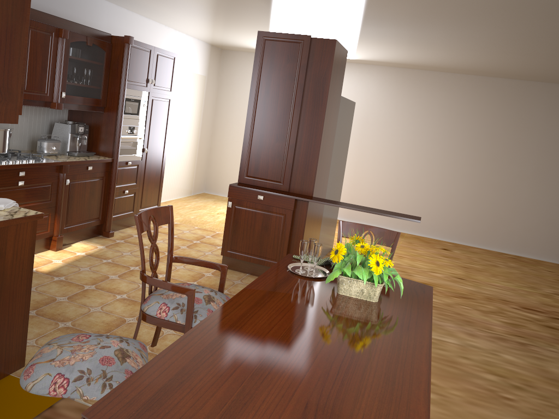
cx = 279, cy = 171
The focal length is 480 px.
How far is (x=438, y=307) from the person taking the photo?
14.0ft

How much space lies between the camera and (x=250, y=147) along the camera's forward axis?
4467mm

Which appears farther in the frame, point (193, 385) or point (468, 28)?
point (468, 28)

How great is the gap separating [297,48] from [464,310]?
2.76 m

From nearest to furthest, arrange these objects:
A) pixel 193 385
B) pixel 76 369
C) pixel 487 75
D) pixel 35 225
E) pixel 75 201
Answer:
pixel 193 385 → pixel 76 369 → pixel 35 225 → pixel 75 201 → pixel 487 75

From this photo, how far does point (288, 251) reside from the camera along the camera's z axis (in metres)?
4.30

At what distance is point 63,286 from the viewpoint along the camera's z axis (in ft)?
11.7

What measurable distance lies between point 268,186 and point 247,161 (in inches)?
12.2

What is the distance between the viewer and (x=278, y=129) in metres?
4.36

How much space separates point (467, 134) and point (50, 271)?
572 cm

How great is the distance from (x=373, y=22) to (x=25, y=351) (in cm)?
373

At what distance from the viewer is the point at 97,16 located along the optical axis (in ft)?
17.0

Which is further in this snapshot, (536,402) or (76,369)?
(536,402)

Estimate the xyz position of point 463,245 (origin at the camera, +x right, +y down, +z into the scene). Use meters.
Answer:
(2.67, 1.09, 7.01)

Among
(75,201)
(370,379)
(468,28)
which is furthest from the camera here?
(75,201)

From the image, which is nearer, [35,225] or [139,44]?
[35,225]

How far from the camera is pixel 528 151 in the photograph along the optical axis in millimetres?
6781

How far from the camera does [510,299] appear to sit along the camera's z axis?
479 cm

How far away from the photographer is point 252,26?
556 cm

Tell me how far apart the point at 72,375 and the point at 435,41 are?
4.53m

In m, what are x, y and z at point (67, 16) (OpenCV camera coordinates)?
(-2.10, -1.53, 4.79)

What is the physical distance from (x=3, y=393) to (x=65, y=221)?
232cm

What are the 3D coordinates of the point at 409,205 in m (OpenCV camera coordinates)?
(1.97, 0.53, 7.33)
